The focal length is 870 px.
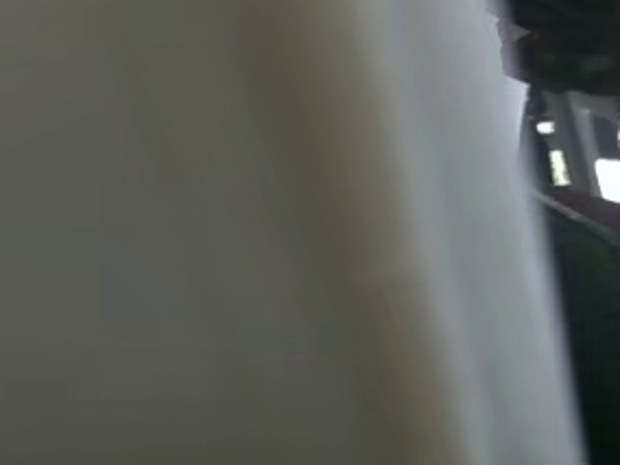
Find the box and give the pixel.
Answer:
[153, 171]

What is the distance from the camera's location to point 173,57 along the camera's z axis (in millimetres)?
56

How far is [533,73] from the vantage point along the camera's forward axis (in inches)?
10.49

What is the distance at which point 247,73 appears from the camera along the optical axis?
56 mm

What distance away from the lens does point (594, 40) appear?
0.859ft

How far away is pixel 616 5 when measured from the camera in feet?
0.856

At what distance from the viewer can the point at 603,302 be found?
0.220 feet

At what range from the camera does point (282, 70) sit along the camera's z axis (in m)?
0.056

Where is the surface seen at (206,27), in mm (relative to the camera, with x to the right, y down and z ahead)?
(-7, -13, 55)

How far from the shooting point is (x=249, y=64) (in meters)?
0.056
